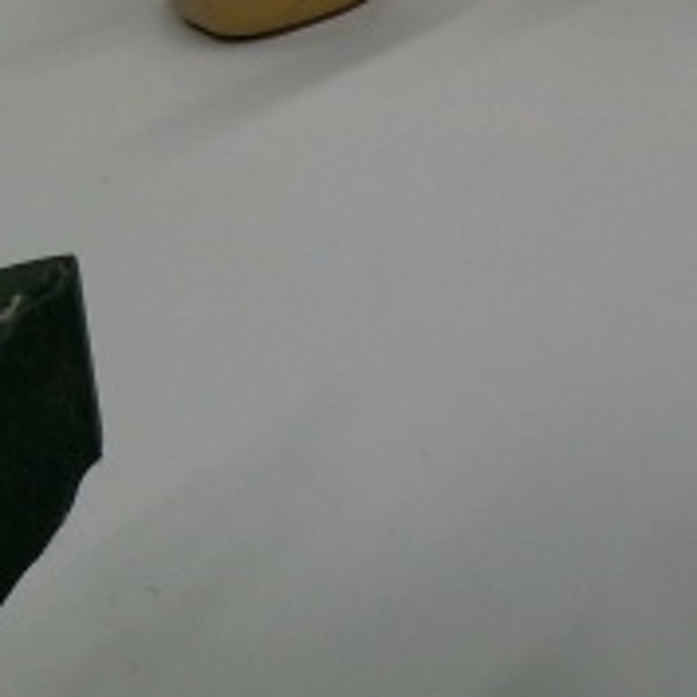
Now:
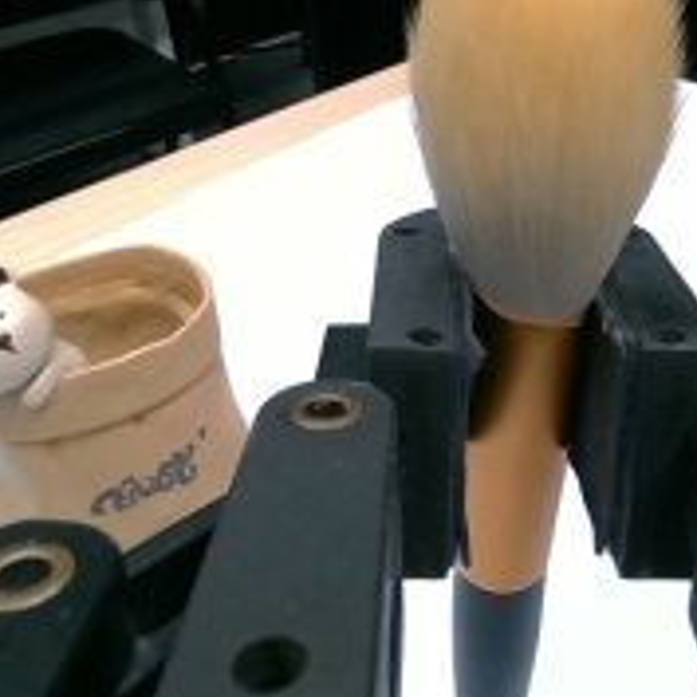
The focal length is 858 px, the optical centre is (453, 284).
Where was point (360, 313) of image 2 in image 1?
out of view
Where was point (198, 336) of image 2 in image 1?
out of view
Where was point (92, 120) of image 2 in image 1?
out of view
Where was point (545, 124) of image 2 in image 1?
out of view
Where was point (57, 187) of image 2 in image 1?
out of view
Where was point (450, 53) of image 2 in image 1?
out of view
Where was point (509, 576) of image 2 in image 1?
out of view
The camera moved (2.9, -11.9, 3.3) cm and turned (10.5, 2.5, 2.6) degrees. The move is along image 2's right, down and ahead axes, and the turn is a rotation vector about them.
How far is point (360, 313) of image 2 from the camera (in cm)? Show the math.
Match in image 1: out of view, so can't triangulate
Depth by eye ≈ 37.9 cm
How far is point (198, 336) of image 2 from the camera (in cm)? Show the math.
Match in image 1: out of view, so can't triangulate
Depth by eye ≈ 25.5 cm
